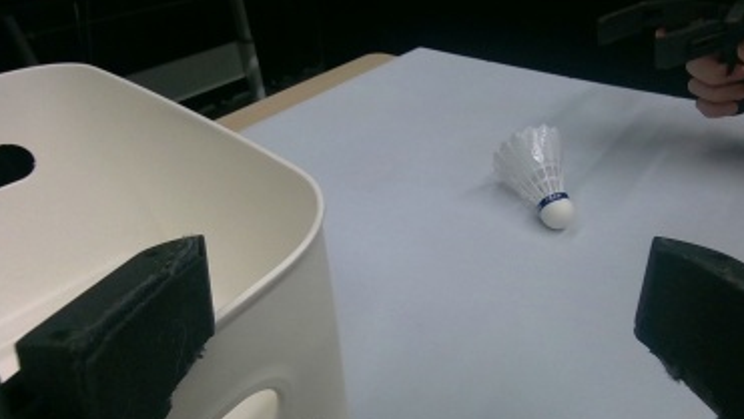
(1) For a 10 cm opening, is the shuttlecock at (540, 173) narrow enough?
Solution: Yes
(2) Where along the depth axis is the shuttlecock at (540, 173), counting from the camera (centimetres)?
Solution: 34.8 cm from the camera.
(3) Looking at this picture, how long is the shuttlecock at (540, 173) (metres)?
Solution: About 0.073 m.
